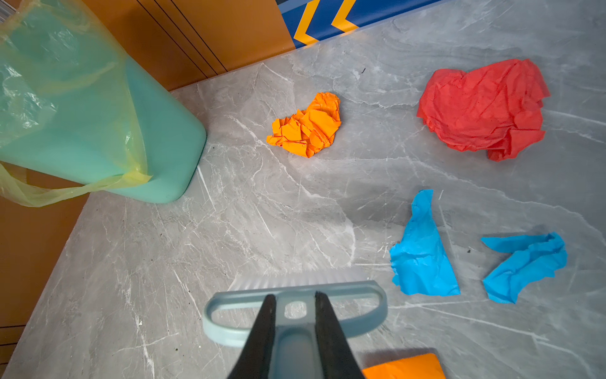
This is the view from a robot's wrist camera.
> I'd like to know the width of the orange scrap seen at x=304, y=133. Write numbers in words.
Ten centimetres
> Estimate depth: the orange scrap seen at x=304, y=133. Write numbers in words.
Thirty-three centimetres
